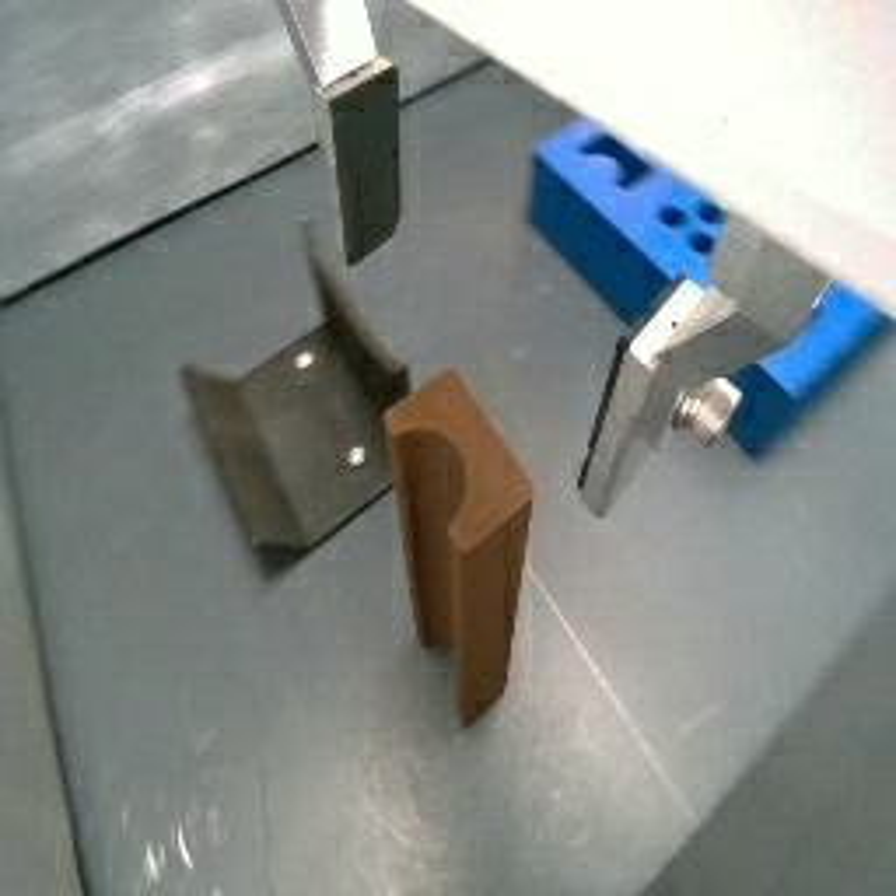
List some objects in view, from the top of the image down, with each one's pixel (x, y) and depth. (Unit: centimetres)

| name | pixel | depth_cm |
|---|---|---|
| blue block with holes | [624, 222] | 37.5 |
| black metal bracket | [295, 442] | 35.9 |
| brown plastic block | [463, 495] | 18.8 |

